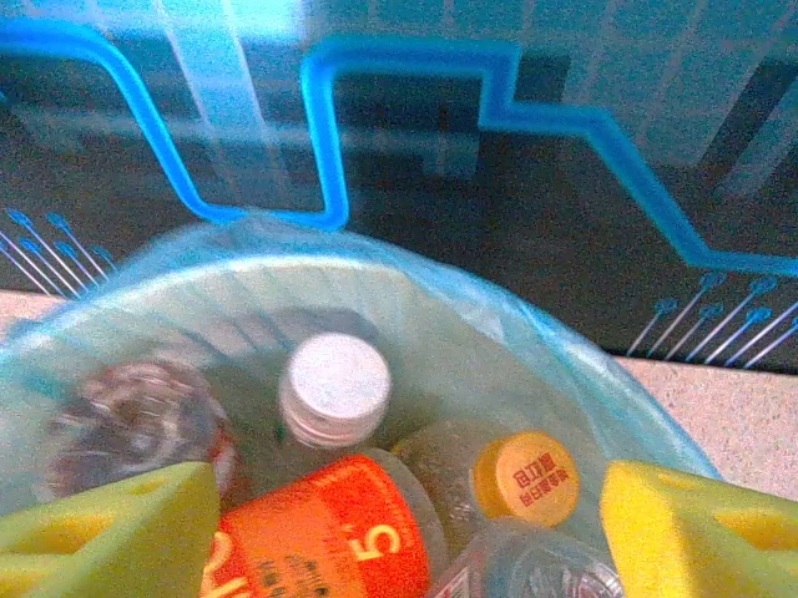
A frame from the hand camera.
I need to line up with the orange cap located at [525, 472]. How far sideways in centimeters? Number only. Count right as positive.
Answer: 3.7
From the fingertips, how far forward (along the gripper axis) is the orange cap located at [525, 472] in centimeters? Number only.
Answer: 4.3
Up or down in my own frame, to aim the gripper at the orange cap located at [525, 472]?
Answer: down
